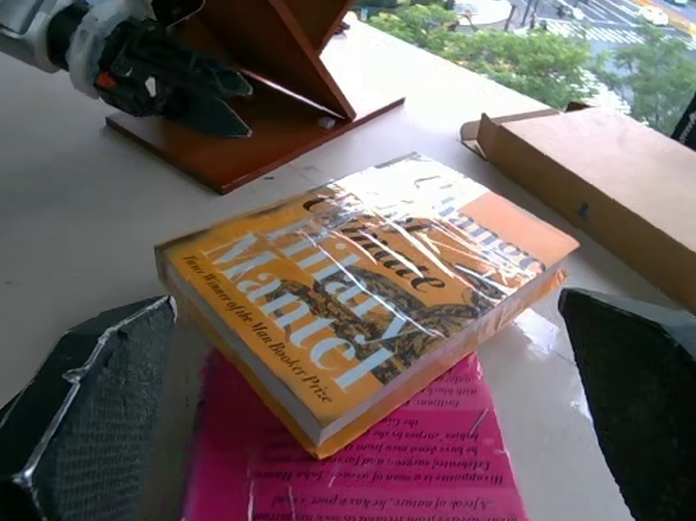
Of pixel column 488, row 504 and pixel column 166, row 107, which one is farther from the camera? pixel column 166, row 107
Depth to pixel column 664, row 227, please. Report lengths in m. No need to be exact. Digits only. 0.42
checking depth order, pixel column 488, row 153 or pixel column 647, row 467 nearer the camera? pixel column 647, row 467
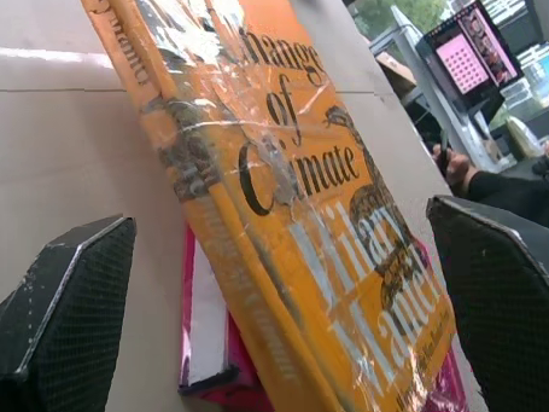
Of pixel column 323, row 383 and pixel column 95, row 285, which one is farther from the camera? pixel column 323, row 383
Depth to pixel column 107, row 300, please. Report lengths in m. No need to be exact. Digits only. 0.08
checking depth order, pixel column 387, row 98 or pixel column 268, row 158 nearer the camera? pixel column 268, row 158
